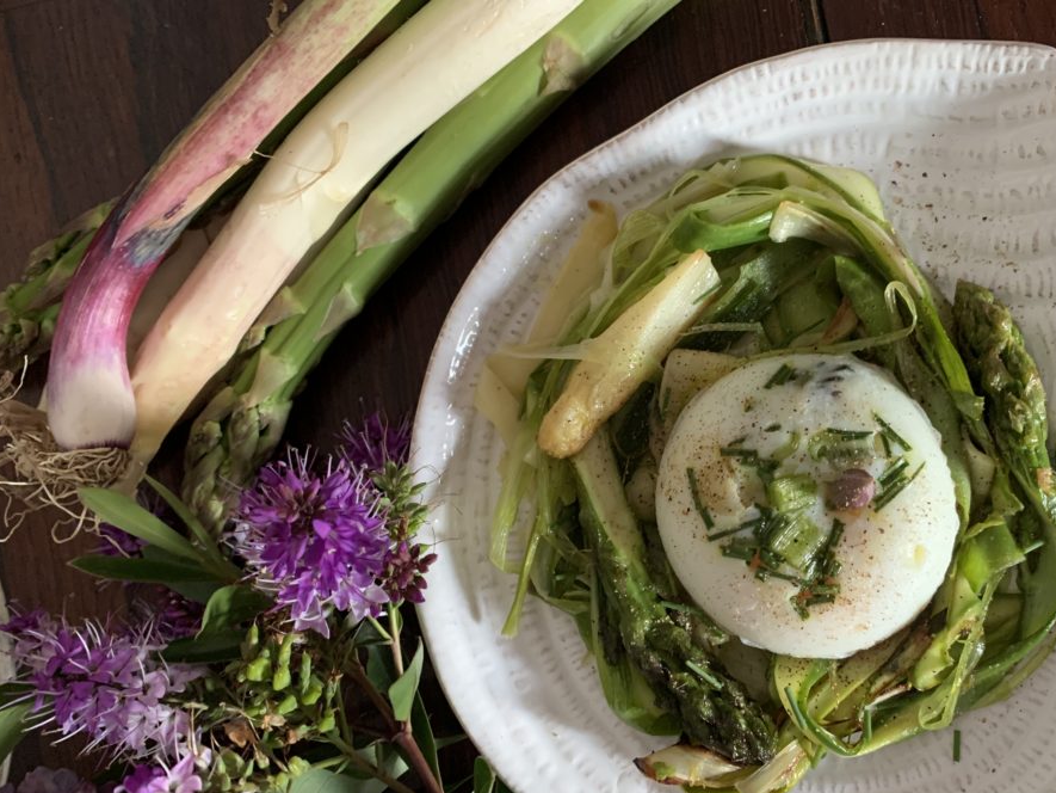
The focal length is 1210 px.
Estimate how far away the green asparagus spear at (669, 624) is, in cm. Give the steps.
Edge pixels: (573, 456), (752, 764)
True size ≈ 9.3 cm
Size in the image = √((752 − 573)² + (764 − 456)²) = 356 px
Depth = focal length × true size ÷ size in the image = 1210 × 9.3 ÷ 356 = 31.6 cm
